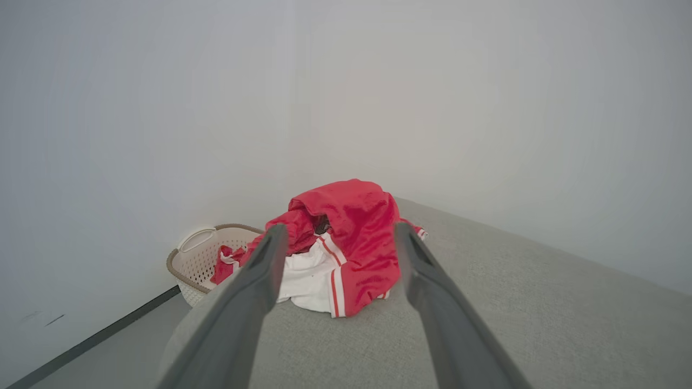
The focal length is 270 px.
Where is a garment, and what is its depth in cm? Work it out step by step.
Pixel: (357, 273)
Edge pixels: (328, 184), (353, 314)
Apparent size = √((353 − 328)² + (314 − 184)²) = 132 px
Physical size ≈ 16.0 cm
Distance from the camera = focal length × physical size ÷ apparent size = 270 × 16.0 ÷ 132 = 32.7 cm
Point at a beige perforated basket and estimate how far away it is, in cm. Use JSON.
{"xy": [191, 262], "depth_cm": 68.5}
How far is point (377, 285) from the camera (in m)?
0.301
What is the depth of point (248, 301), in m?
0.068
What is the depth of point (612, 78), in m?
0.465
